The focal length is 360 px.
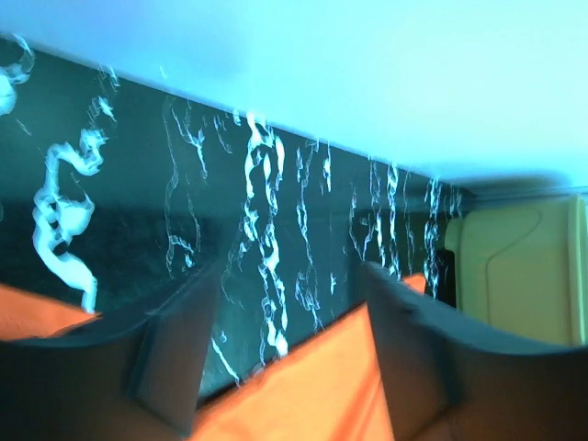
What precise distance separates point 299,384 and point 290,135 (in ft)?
0.661

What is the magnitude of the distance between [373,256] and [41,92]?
31.6cm

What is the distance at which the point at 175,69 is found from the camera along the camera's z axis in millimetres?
200

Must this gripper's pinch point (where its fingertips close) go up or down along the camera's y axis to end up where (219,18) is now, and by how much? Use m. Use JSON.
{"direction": "up", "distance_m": 0.108}

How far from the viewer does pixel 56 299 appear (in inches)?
6.42

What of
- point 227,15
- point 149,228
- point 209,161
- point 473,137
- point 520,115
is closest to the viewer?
point 227,15

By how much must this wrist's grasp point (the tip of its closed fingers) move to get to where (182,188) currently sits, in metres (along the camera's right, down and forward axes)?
(-0.066, -0.040, 0.066)

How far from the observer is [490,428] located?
0.198ft

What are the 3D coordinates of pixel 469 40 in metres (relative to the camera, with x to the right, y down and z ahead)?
(0.084, -0.089, 0.171)

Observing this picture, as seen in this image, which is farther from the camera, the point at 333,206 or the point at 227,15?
the point at 333,206

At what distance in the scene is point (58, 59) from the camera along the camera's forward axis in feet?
0.548

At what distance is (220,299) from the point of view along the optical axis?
234 mm

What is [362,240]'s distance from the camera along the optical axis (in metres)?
0.370

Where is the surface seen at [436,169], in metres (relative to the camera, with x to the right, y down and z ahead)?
(0.188, -0.072, 0.473)

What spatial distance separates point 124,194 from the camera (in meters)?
0.188

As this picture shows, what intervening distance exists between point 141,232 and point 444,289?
0.476 m

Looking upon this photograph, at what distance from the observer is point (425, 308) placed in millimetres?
94

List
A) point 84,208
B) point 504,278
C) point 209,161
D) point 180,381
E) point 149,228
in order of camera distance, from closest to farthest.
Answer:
point 180,381, point 84,208, point 149,228, point 209,161, point 504,278

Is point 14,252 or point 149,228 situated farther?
point 149,228

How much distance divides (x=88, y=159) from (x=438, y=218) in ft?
1.577

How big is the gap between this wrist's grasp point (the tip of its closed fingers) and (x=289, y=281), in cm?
13.8

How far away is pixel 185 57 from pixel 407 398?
0.608ft

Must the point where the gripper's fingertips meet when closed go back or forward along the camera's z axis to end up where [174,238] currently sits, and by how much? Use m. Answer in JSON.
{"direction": "forward", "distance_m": 0.061}

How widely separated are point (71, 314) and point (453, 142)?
351 millimetres

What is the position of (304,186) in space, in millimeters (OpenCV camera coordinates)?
(8, -32, 303)

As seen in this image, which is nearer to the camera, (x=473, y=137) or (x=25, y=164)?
(x=25, y=164)

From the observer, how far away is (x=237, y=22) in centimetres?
15.7
